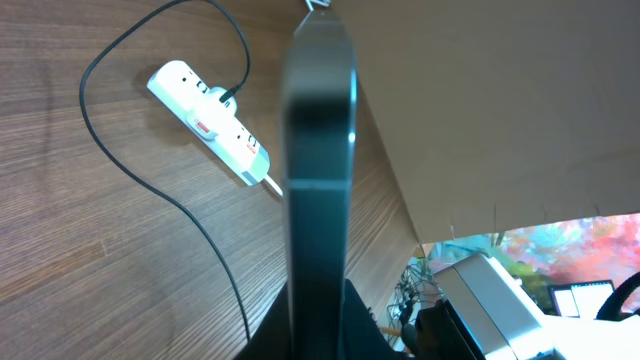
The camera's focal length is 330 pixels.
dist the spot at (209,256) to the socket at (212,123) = 7 inches.
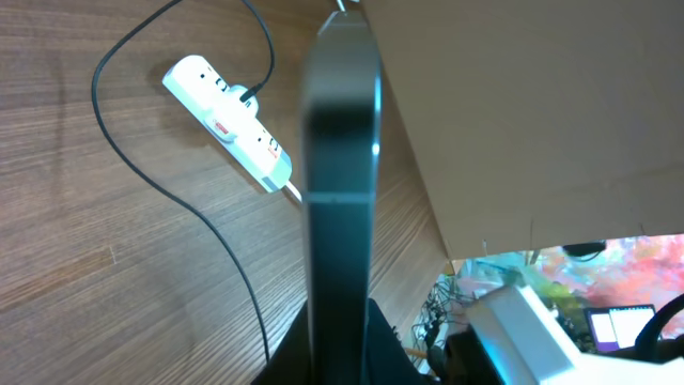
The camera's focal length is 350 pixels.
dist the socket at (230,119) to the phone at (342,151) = 16 inches.
